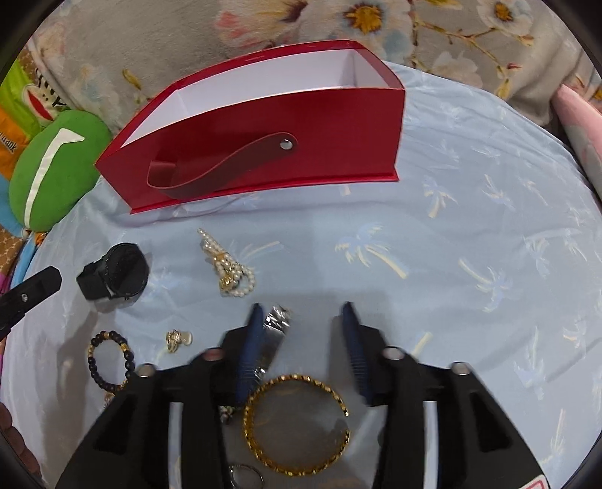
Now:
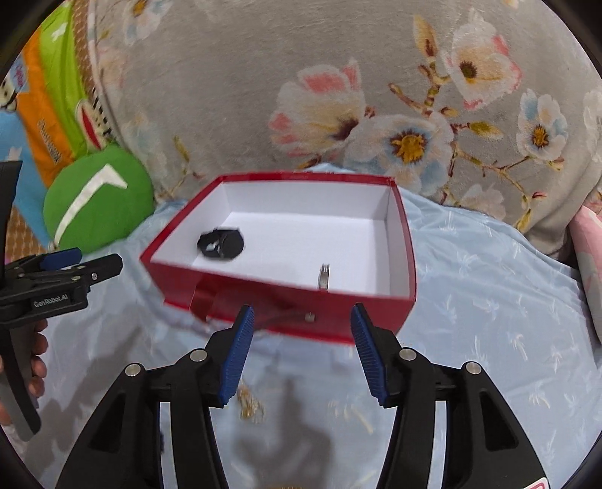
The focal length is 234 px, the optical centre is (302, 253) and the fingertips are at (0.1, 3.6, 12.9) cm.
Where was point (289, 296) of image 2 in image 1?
[256, 114]
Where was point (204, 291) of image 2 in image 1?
[162, 161]
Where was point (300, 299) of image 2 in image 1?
[270, 115]
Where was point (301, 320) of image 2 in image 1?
[278, 151]
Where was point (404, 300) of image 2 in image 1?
[391, 89]
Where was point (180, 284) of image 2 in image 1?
[138, 171]
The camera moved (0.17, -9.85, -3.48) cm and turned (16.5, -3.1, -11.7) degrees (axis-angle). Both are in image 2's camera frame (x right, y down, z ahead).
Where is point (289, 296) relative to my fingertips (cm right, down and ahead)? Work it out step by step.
Same point in image 1: (256, 114)
Lens distortion: too large to triangulate
Estimated depth: about 21.2 cm
Right of the camera = (x - centre x) * depth / focal length = (289 - 302) * 21.2 / 234 = -1.2 cm
Down from the camera = (y - centre y) * depth / focal length = (296 - 253) * 21.2 / 234 = 3.9 cm
From the fingertips = (right, down, depth) - fingertips = (-1.2, 3.9, 21.2) - (0.1, 3.6, 12.9) = (-1.3, 0.3, 8.3) cm
Would the fingertips close on that exact spot? no
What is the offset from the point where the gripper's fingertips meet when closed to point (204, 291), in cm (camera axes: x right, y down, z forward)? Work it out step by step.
Same point in image 1: (162, 161)
Lens distortion: too large to triangulate
Estimated depth: about 24.1 cm
Right of the camera: about -10.9 cm
Down from the camera: about 4.3 cm
From the fingertips = (right, down, depth) - fingertips = (-10.9, 4.3, 24.1) - (0.1, 3.6, 12.9) = (-11.0, 0.7, 11.2) cm
Would the fingertips close on that exact spot? no
